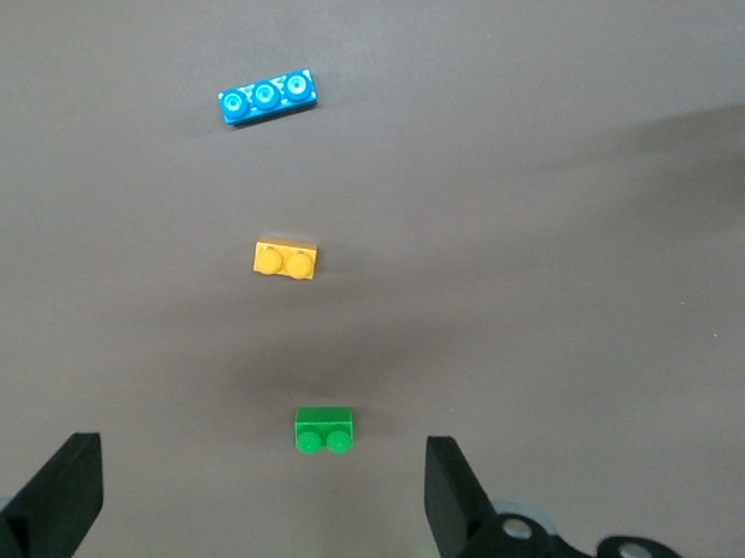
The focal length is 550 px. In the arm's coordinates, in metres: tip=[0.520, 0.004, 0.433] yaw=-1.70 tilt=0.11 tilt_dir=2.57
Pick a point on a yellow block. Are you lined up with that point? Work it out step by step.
Yellow block: pixel (291, 259)
Going straight down, the gripper lands at: (310, 222)
Offset right in the image: about -0.018 m
Offset up in the image: about -0.031 m
Image right, in the arm's axes = (cos(yaw), sin(yaw)) = (cos(-1.70), sin(-1.70)) = (-0.129, -0.992)
Image up, in the arm's axes = (-sin(yaw), cos(yaw)) = (0.992, -0.129)
Move = offset right * image right + offset up * image up = -0.018 * (-0.129, -0.992) + (-0.031) * (0.992, -0.129) = (-0.028, 0.022) m
New position = tip + move = (0.520, 0.004) + (-0.028, 0.022) = (0.492, 0.026) m
Length of the move = sqrt((-0.028)^2 + 0.022^2) = 0.036 m
Lined up (within 0.02 m)? 0.036 >= 0.02, so no
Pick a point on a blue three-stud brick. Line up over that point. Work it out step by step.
Blue three-stud brick: pixel (283, 93)
Going straight down, the gripper lands at: (310, 222)
Offset right in the image: about -0.023 m
Offset up in the image: about 0.133 m
Image right, in the arm's axes = (cos(yaw), sin(yaw)) = (cos(-1.70), sin(-1.70)) = (-0.129, -0.992)
Image up, in the arm's axes = (-sin(yaw), cos(yaw)) = (0.992, -0.129)
Move = offset right * image right + offset up * image up = -0.023 * (-0.129, -0.992) + 0.133 * (0.992, -0.129) = (0.135, 0.006) m
New position = tip + move = (0.520, 0.004) + (0.135, 0.006) = (0.655, 0.010) m
Length of the move = sqrt(0.135^2 + 0.006^2) = 0.135 m
Lined up to begin with (within 0.02 m)? 0.135 >= 0.02, so no
